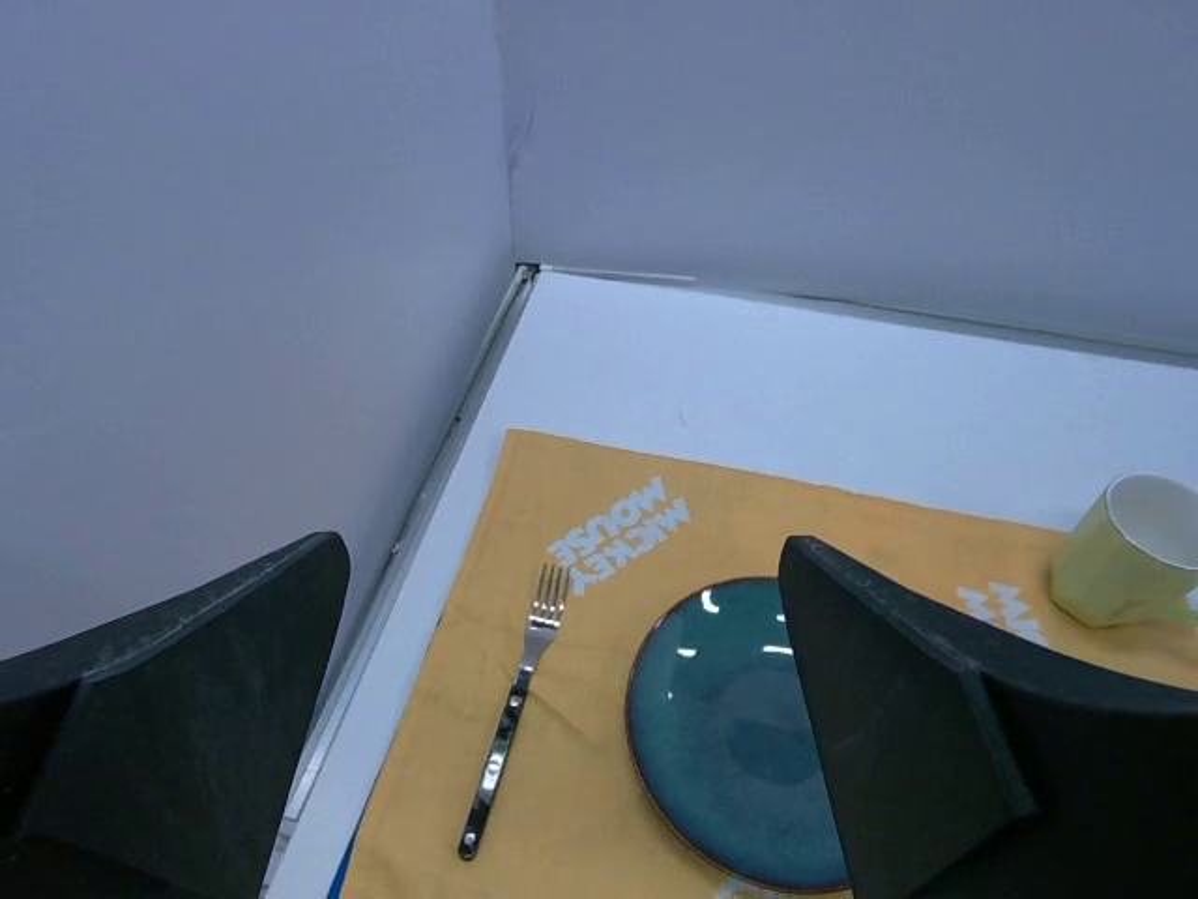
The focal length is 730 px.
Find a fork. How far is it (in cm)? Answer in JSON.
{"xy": [547, 609], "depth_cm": 57.3}
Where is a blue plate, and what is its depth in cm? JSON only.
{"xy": [721, 744], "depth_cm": 50.4}
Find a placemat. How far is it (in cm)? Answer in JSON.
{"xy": [646, 529], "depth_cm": 62.1}
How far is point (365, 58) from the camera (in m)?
0.472
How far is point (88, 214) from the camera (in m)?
0.291
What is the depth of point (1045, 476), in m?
0.654
